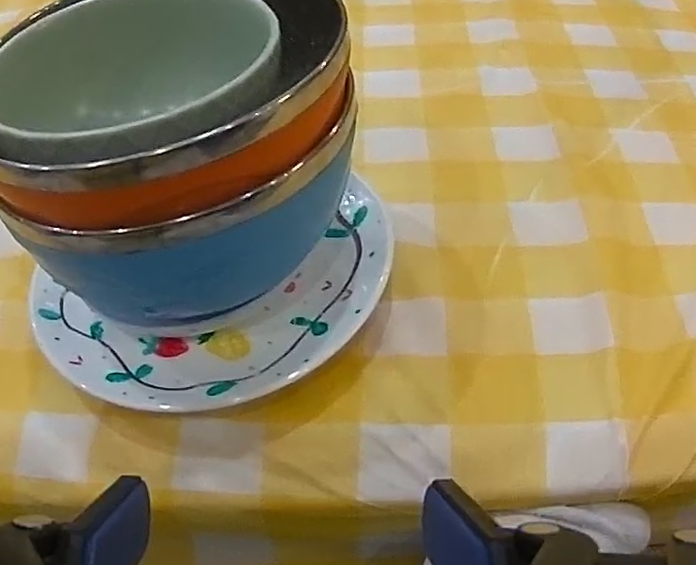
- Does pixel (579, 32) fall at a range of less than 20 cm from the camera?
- no
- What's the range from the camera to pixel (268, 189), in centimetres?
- roughly 19.1 cm
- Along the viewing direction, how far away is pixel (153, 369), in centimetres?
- roughly 24.2 cm
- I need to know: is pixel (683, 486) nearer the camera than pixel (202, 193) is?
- no
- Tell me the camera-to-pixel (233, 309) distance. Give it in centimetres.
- roughly 23.1 cm
